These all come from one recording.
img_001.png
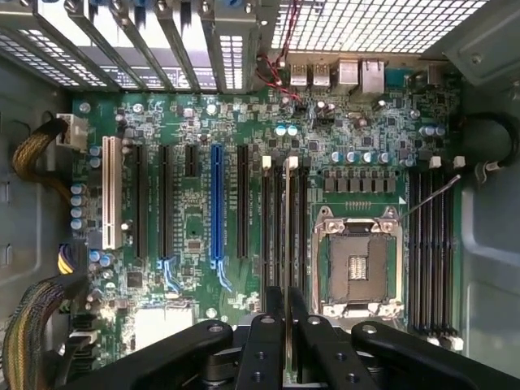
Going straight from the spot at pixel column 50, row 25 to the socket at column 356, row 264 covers 25.7 centimetres.
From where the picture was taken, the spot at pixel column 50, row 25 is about 15.8 centimetres away.
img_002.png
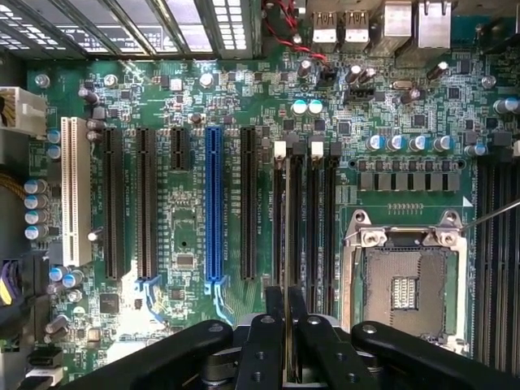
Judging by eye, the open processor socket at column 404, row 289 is 19.6 centimetres from the camera.
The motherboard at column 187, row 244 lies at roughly 19.7 centimetres from the camera.
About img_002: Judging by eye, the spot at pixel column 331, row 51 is 18.9 centimetres from the camera.
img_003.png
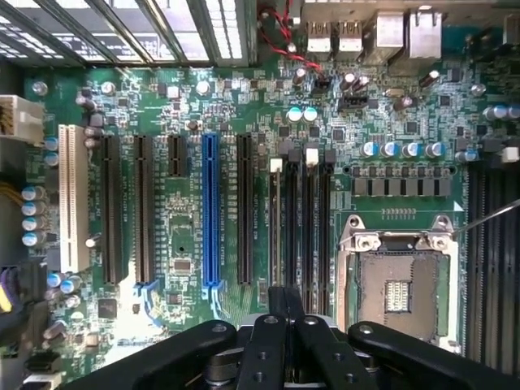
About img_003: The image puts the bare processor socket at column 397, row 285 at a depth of 19.9 centimetres.
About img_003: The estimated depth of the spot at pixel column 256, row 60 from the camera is 19.1 centimetres.
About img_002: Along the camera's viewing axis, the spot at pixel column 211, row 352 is 9.3 centimetres out.
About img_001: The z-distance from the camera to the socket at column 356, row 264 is 26.6 centimetres.
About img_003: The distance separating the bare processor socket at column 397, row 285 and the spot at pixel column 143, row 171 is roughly 17.2 centimetres.
